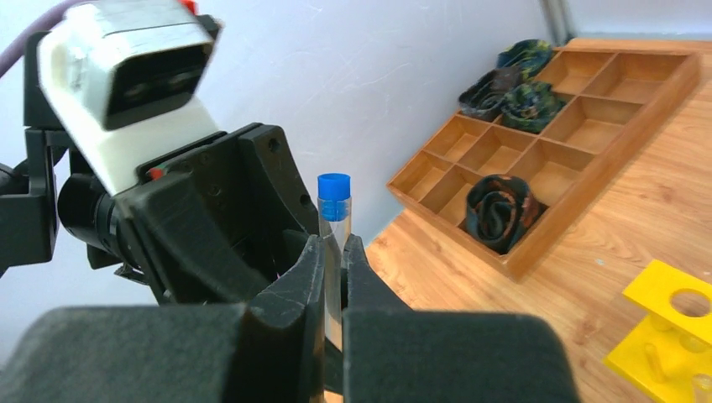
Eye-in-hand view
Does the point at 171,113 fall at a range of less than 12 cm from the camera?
No.

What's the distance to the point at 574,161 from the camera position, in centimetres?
46 cm.

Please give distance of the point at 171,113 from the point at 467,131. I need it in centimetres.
55 cm.

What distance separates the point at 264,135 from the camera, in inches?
7 in.

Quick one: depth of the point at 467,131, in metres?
0.63 m.

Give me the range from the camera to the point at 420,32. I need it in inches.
22 in.

